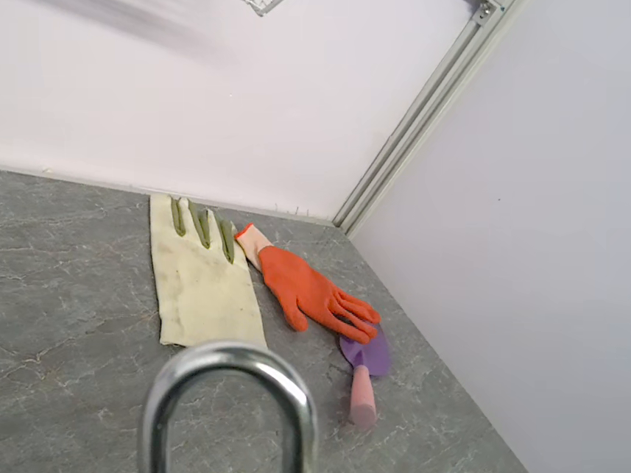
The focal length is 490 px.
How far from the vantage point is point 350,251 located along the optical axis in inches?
35.12

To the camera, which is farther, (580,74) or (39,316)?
(580,74)

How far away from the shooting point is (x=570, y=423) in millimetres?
699

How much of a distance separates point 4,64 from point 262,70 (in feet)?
1.047

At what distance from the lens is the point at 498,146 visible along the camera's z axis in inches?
32.29

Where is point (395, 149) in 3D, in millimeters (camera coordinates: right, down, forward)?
(124, -131, 916)

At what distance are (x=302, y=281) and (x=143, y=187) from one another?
0.245 metres

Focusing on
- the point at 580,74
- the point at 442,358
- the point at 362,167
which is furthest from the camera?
the point at 362,167

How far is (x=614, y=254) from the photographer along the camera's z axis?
0.706 meters

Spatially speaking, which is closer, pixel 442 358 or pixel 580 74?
pixel 580 74

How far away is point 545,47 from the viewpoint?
799mm

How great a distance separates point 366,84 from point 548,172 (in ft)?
0.909

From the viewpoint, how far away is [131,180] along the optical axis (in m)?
0.643

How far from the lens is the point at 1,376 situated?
13.01 inches

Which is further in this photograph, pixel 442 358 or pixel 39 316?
pixel 442 358

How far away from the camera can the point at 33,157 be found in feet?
1.803

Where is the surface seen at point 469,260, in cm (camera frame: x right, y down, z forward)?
(22.2, 4.1, 81.6)

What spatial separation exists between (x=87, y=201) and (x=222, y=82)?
23.0cm

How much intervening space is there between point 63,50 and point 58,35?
0.015m

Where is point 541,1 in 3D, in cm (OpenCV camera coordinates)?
(29.5, -29.3, 81.2)

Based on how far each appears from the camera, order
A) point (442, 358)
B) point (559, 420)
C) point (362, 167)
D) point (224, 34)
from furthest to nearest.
1. point (362, 167)
2. point (442, 358)
3. point (559, 420)
4. point (224, 34)

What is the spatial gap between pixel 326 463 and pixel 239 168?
1.450 ft

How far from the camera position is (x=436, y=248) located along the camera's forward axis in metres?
0.854
